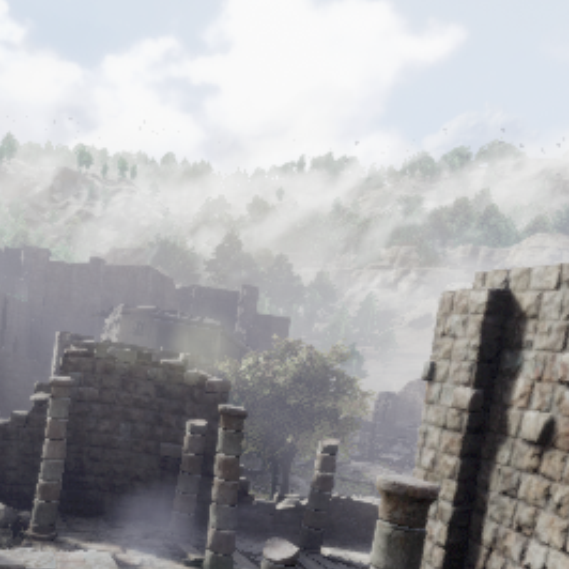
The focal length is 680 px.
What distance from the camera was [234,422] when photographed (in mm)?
13416

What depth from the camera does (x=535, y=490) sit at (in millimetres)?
9418

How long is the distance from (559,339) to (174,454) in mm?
12049

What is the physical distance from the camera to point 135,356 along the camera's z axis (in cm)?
1890

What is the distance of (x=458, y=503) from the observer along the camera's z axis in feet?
34.4

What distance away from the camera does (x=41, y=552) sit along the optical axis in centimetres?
1332

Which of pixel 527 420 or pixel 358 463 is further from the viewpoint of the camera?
pixel 358 463

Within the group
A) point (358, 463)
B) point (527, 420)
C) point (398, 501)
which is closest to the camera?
point (398, 501)

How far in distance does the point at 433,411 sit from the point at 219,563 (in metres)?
5.29

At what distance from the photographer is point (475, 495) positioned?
10.5m

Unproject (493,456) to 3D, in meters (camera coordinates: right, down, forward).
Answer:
(3.04, 2.62, 10.36)

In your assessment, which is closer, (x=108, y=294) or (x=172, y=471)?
(x=172, y=471)

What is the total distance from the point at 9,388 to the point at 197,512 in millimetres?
26405

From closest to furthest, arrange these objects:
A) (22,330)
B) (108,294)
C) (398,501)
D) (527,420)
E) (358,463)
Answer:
(398,501), (527,420), (358,463), (22,330), (108,294)

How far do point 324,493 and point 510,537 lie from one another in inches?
335

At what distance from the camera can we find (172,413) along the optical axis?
62.8 ft

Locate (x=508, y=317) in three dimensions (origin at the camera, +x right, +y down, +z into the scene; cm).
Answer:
(322, 62, 1082)

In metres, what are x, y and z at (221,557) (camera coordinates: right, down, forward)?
(-1.24, 5.52, 13.02)

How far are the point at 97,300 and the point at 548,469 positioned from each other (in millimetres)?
53683

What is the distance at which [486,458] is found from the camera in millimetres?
10480

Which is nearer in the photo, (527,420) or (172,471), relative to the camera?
(527,420)

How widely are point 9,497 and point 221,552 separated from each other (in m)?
7.70

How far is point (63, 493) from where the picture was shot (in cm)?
1787
